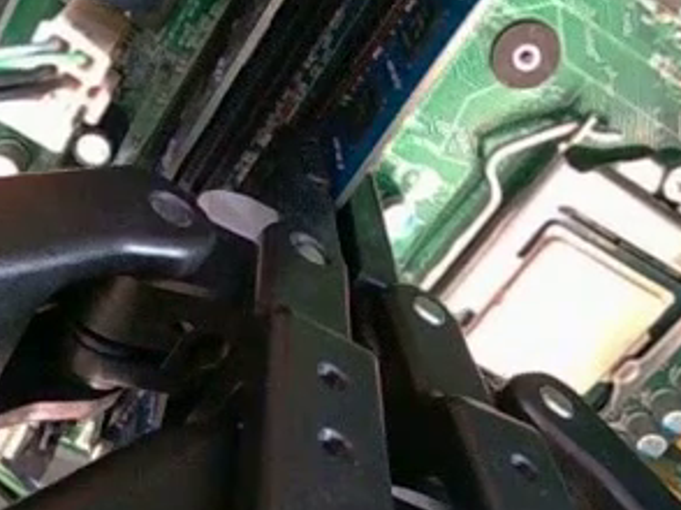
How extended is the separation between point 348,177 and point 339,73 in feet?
0.065

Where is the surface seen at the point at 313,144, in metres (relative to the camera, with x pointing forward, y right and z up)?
(0.159, -0.005, 0.019)

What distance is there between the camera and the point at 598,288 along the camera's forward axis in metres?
0.181

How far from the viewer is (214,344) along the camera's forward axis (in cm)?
11.5

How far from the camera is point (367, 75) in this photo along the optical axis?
6.07 inches

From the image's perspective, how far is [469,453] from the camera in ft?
0.318

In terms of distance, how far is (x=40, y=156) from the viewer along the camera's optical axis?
6.36 inches

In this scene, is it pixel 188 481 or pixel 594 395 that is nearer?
pixel 188 481

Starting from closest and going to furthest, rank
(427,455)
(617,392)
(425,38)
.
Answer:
(427,455) → (425,38) → (617,392)

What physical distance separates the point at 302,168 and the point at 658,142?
0.068 metres

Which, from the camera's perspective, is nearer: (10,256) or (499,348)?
(10,256)

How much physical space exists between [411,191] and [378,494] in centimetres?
9.8

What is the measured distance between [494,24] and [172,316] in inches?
3.24

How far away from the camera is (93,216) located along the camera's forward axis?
10.6 centimetres

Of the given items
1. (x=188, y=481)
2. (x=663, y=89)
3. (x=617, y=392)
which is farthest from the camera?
(x=617, y=392)

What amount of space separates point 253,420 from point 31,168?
95mm

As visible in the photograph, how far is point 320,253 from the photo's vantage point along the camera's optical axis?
0.417ft

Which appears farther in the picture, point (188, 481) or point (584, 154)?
point (584, 154)

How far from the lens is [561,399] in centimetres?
12.6

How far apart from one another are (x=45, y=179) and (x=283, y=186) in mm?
45

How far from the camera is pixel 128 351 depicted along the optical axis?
0.113m

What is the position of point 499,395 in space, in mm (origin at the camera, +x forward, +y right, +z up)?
(126, 21, -19)

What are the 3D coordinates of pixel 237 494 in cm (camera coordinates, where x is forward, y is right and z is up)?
(8.0, -0.9, -2.1)
